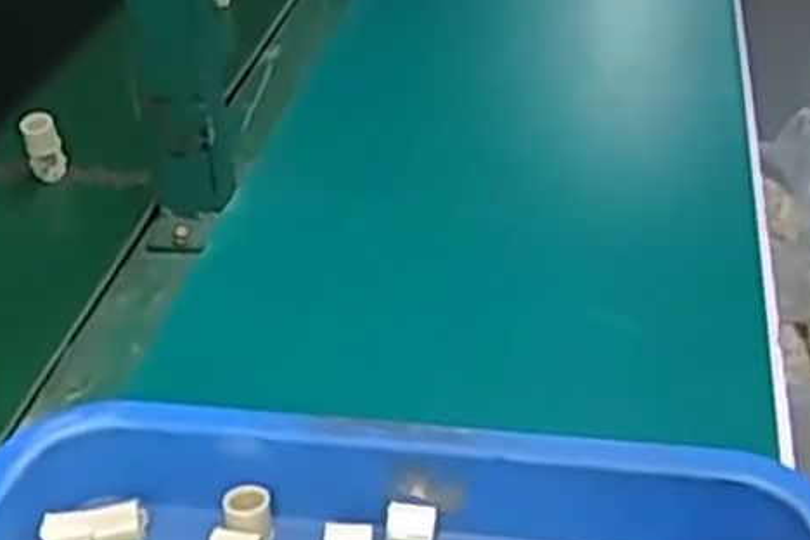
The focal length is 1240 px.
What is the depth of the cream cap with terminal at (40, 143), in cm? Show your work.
Edges: (32, 111), (54, 184)
Actual span ≈ 4.7 cm
Span in pixels = √((54 - 32)² + (184 - 111)²) = 76 px
Depth = focal length × actual span / span in pixels = 1240 × 4.7 / 76 = 76.7 cm
